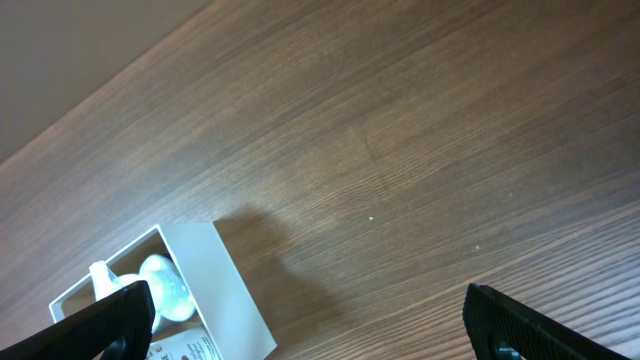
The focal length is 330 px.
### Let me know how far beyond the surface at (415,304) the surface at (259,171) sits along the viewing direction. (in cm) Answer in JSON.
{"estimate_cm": 7.2}

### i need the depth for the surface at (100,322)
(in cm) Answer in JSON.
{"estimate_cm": 6.9}

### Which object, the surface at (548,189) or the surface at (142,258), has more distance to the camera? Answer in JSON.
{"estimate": "surface at (142,258)"}

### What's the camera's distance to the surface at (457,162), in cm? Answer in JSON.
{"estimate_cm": 37.1}

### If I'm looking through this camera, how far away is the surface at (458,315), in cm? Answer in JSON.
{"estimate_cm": 35.3}

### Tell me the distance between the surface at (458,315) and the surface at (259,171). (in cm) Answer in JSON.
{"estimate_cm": 29.5}

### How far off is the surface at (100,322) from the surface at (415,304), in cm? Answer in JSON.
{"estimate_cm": 35.5}

